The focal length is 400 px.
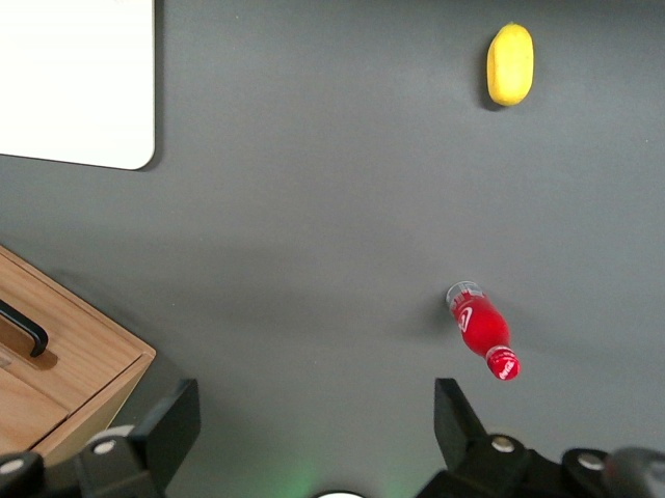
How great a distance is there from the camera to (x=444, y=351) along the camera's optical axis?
57.8cm

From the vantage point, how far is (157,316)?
59.2 centimetres

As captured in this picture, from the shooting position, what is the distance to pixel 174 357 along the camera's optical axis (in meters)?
0.61

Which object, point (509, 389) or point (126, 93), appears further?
point (509, 389)

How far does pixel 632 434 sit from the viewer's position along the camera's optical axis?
0.59 m

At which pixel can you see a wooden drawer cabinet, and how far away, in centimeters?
[52,374], 46.4 centimeters

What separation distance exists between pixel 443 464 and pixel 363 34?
0.63 m

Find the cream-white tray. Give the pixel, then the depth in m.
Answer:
[74,93], 0.518 m

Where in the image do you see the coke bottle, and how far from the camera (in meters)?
(483, 334), 0.420 meters

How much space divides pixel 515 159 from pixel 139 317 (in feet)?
1.88

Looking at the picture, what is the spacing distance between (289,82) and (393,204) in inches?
8.02

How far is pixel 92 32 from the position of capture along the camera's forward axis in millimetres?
498

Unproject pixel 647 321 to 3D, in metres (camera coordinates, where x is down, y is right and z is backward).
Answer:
(0.099, 0.429, -0.547)

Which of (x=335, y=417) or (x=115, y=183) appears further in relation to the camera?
(x=335, y=417)

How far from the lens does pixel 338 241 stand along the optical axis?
1.793 feet

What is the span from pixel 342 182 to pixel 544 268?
0.30m

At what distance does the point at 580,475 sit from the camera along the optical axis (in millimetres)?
84

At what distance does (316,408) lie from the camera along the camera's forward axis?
0.61 m

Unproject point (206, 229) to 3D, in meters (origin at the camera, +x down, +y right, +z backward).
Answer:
(-0.027, -0.181, -0.554)
